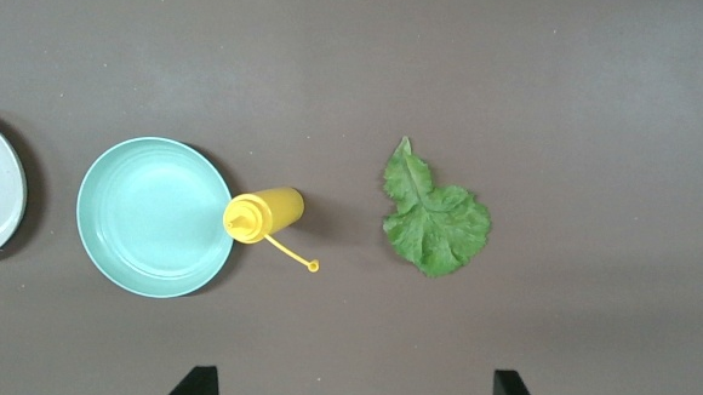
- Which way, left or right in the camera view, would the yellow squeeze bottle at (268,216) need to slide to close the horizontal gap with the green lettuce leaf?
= right
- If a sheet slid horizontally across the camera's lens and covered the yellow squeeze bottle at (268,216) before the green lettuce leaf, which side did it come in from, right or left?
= left
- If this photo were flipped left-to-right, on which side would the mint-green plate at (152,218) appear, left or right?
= right
